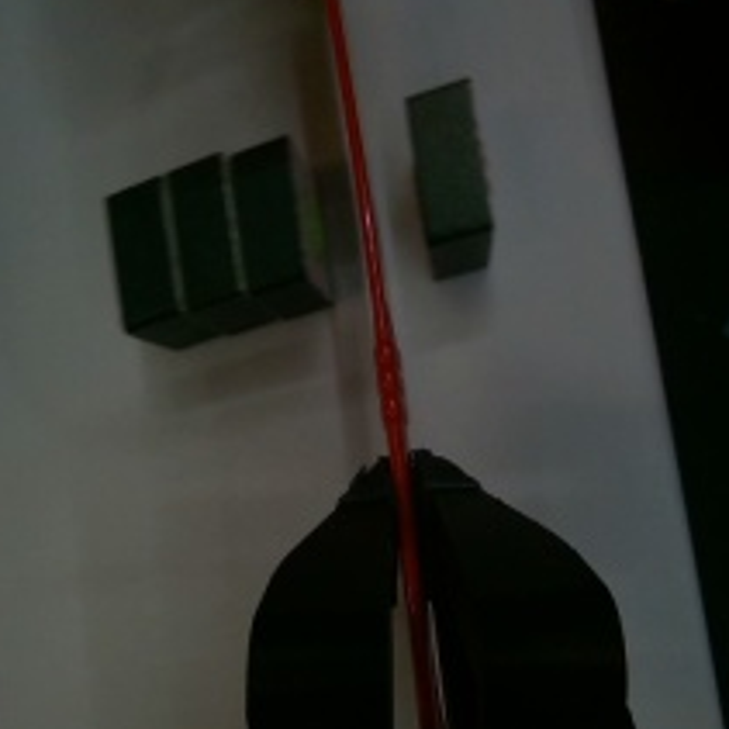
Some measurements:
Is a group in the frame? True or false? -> true
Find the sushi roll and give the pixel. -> not in this picture
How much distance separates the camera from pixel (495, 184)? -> about 19.5 cm
